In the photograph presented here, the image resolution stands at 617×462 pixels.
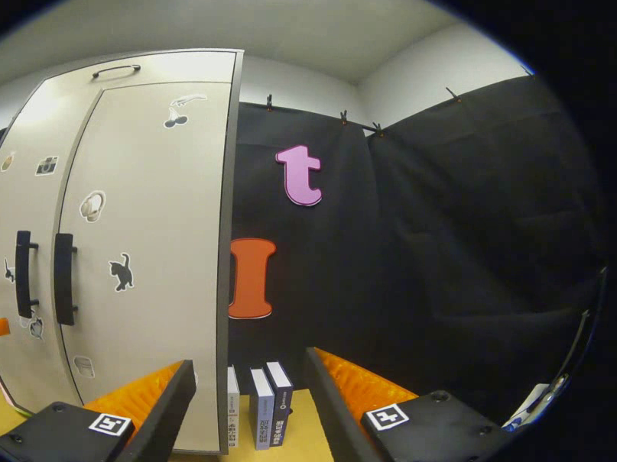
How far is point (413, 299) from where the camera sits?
39.86 inches

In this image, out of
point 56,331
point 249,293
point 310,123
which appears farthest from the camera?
point 310,123

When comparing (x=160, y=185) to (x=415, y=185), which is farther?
(x=415, y=185)

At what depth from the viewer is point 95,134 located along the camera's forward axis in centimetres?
33.7

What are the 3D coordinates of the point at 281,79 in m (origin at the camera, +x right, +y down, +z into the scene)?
(-0.109, -1.419, 1.648)

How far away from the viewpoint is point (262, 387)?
535 millimetres

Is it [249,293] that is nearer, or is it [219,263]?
[219,263]

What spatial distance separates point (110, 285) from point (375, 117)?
6.591ft

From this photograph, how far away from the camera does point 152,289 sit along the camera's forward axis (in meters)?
0.343

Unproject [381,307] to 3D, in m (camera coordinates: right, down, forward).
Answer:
(0.396, 0.422, 1.165)

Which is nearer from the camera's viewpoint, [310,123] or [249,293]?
[249,293]

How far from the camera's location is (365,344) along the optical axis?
1.110 m

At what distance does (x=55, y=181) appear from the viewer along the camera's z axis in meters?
0.282

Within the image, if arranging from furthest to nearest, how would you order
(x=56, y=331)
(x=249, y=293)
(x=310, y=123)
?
1. (x=310, y=123)
2. (x=249, y=293)
3. (x=56, y=331)

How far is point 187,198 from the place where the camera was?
0.392 metres

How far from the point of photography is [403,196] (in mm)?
1176

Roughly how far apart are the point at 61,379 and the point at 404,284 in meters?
1.287

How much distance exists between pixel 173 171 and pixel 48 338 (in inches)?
18.41

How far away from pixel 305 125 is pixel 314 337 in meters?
1.258

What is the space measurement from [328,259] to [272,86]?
1.526m

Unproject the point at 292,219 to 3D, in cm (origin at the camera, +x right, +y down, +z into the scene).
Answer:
(-7.2, -5.9, 111.8)

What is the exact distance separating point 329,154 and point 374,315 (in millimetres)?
970

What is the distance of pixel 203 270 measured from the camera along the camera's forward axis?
38.1 cm
